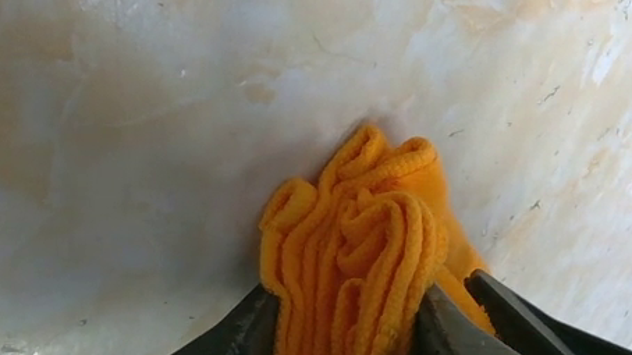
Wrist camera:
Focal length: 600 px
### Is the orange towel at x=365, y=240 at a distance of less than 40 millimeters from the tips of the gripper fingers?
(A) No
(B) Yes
B

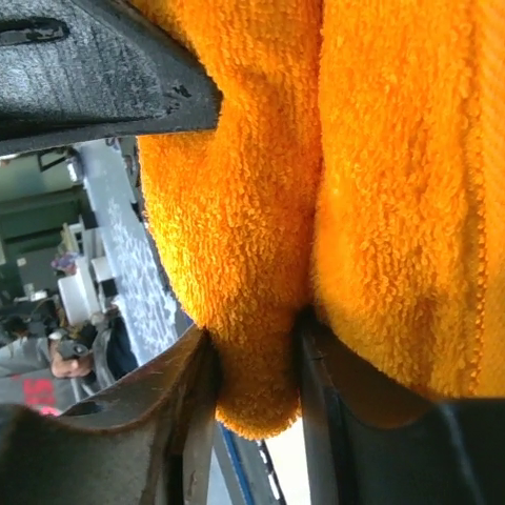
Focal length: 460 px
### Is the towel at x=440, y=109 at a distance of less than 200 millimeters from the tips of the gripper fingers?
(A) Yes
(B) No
A

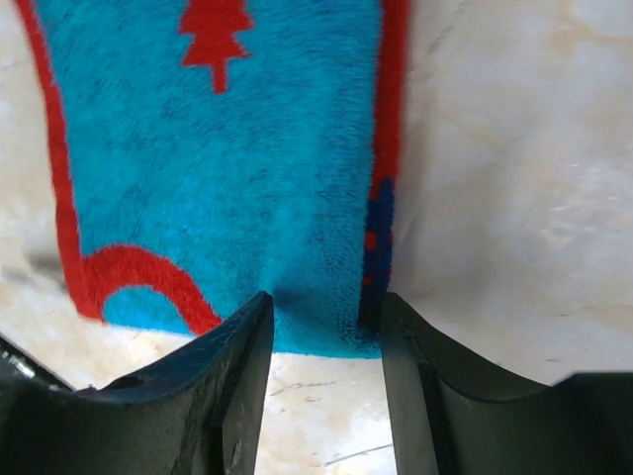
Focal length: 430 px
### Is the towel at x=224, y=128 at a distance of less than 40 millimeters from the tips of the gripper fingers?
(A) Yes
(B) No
B

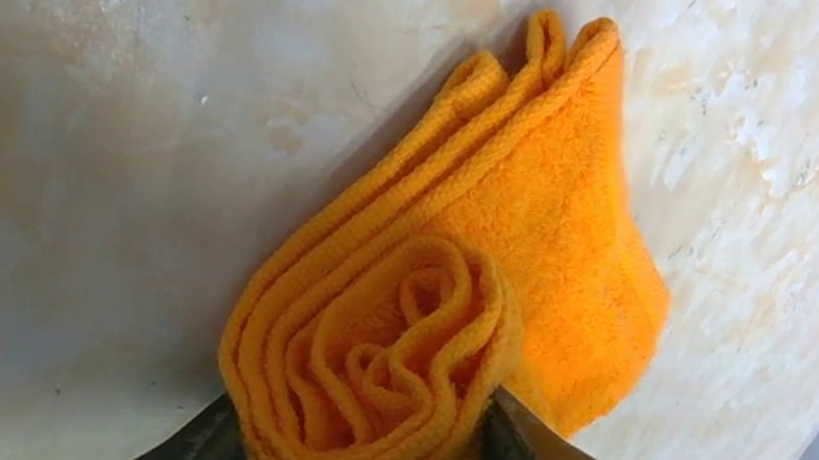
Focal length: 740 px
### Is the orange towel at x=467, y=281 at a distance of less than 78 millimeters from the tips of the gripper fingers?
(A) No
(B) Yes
B

